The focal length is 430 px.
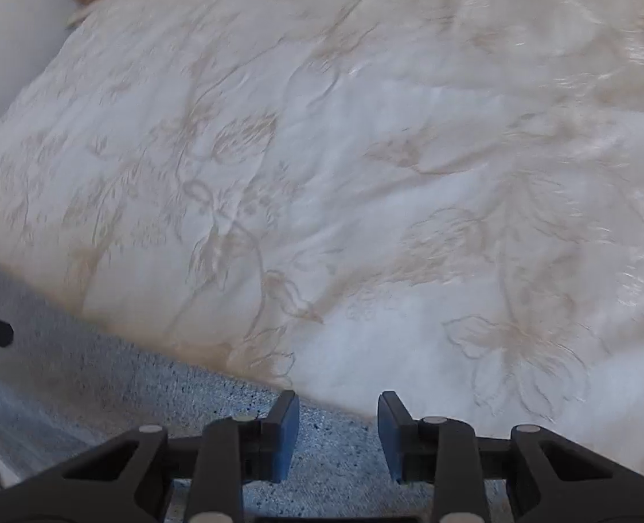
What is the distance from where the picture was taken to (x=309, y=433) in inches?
7.28

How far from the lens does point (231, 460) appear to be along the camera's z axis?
7.3cm

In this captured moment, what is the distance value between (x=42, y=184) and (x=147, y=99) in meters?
0.150

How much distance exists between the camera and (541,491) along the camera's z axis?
0.057 metres

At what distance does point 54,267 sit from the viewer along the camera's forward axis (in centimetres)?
30.9

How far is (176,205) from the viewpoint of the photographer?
0.295 metres

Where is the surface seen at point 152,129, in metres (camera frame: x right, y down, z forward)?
(-0.159, -0.126, 0.368)

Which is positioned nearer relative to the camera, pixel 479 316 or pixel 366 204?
pixel 479 316

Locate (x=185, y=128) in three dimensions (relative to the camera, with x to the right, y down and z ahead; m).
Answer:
(-0.118, -0.117, 0.346)

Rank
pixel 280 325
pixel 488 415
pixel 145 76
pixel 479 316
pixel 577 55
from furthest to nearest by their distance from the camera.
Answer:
pixel 145 76
pixel 577 55
pixel 280 325
pixel 479 316
pixel 488 415

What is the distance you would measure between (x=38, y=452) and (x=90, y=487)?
0.238 metres

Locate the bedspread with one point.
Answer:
(441, 177)

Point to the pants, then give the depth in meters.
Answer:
[109,384], 0.231 meters

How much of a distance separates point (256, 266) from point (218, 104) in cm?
18.4

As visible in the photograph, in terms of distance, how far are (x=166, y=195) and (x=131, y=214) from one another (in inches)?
1.31

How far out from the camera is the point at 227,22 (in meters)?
0.470

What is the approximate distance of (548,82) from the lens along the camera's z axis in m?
0.257

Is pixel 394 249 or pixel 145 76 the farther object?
pixel 145 76

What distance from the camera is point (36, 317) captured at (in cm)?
28.5
